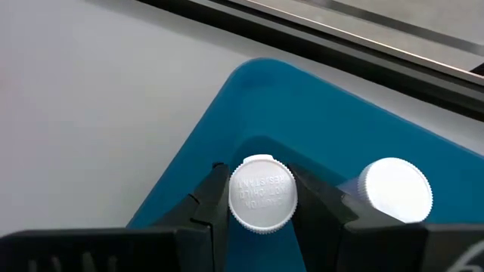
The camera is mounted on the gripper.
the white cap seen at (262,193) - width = 0.027 m
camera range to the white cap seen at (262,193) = 0.090 m
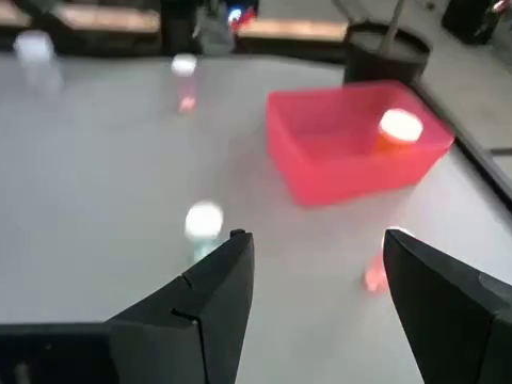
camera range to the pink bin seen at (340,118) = 0.434 m
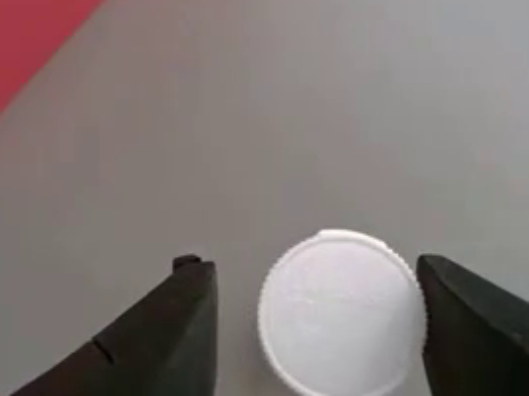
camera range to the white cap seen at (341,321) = 0.101 m
